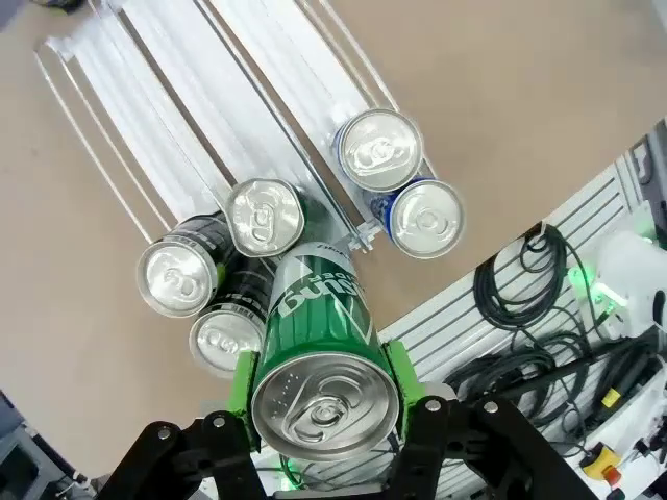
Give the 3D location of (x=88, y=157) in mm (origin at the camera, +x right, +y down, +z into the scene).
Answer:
(-263, -104, 341)

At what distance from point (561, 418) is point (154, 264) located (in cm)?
82.7

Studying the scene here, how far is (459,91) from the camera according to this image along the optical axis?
34.4 centimetres

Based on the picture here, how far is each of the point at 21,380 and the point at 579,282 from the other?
93.8 centimetres

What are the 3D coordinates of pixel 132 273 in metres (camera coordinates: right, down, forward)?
(-0.220, 0.022, 0.381)

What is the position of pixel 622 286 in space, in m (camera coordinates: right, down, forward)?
(0.482, 0.055, 0.490)

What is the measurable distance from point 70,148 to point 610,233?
0.820 meters

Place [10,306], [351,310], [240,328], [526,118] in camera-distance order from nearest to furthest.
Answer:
[351,310] < [240,328] < [526,118] < [10,306]

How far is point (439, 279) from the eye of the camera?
0.400 meters

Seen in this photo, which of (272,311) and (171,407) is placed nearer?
(272,311)

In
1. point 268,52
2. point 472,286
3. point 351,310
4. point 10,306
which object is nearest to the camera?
point 351,310

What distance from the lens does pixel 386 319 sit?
41.0 centimetres

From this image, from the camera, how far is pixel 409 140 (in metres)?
0.220

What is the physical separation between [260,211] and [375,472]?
64.8 centimetres

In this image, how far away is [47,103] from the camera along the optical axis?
319 millimetres

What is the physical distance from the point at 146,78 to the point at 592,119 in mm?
498

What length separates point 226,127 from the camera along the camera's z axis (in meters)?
0.337

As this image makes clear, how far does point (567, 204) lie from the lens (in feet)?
1.737

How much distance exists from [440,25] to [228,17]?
21.0cm

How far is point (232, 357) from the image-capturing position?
25.0 centimetres

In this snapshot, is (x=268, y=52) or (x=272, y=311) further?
(x=268, y=52)

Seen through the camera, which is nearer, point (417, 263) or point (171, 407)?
point (417, 263)

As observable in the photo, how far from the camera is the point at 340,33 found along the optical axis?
12.74 inches
